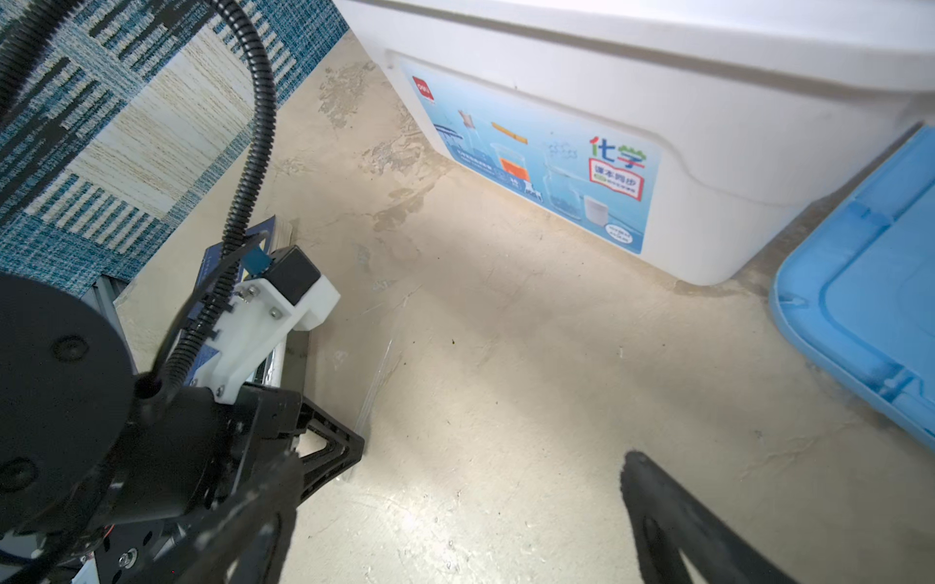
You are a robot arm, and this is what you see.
Q: To get the blue lid at pixel (852, 297) farther from the gripper, should someone slide it left or right in the camera image?
A: right
Q: Moving the blue lid at pixel (852, 297) away from the photo's centre by pulling: which side is the puller on, right or left?
A: right
